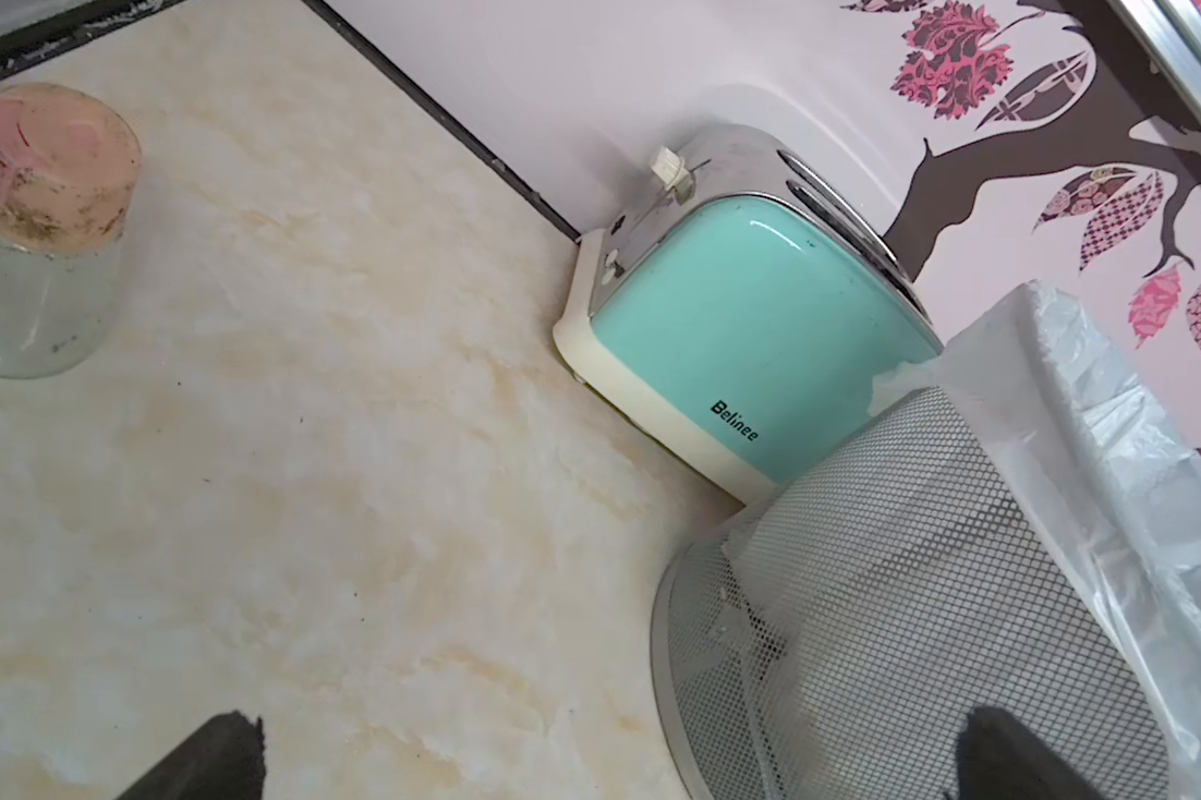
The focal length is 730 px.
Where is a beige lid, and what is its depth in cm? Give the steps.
Location: (60, 157)
Edge pixels: (32, 248), (73, 90)
Size in the image = sqrt((73 - 32)^2 + (248 - 90)^2) = 163 px
Real size ≈ 5.5 cm
Depth = focal length * real size / size in the image = 730 * 5.5 / 163 = 24.6 cm
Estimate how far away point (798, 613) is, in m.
0.437
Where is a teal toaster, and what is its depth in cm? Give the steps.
Location: (742, 306)
Edge pixels: (632, 420), (846, 206)
Size in the image = sqrt((846 - 632)^2 + (420 - 206)^2) = 303 px
Real size ≈ 21.1 cm
Depth = focal length * real size / size in the image = 730 * 21.1 / 303 = 50.8 cm
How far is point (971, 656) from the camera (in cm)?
32.4
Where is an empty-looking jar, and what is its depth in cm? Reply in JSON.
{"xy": [23, 275], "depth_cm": 27.3}
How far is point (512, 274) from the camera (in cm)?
55.0
